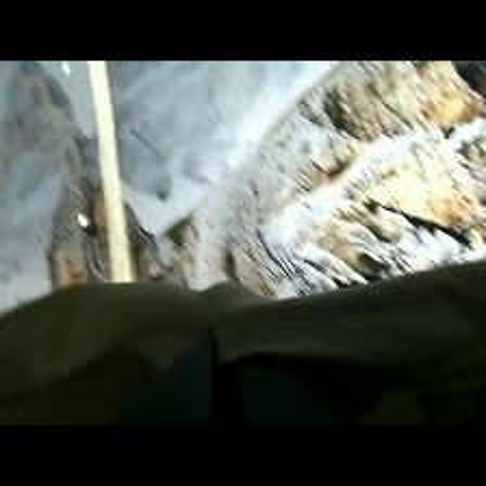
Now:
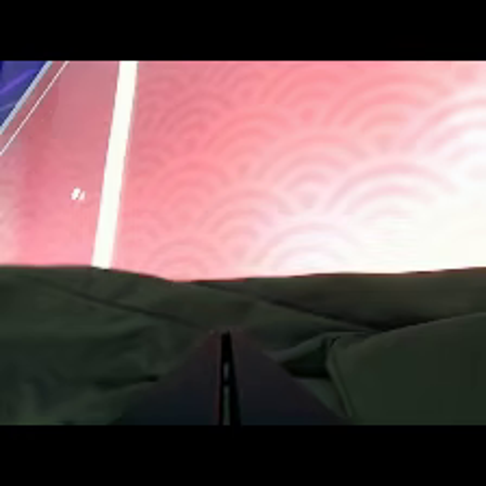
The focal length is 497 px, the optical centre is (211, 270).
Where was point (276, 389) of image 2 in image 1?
on the gripper
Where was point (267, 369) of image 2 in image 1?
on the gripper
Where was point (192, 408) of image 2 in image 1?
on the gripper
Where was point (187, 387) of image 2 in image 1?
on the gripper
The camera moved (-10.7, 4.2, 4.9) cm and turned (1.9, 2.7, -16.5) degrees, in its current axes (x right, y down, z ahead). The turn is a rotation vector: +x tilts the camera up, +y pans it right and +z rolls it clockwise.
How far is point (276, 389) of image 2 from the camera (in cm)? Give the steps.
Match in image 1: it moves with the camera, so can't triangulate
Depth by eye: about 13.8 cm
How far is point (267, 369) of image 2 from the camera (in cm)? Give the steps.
Match in image 1: it moves with the camera, so can't triangulate
Depth by eye: about 15.1 cm
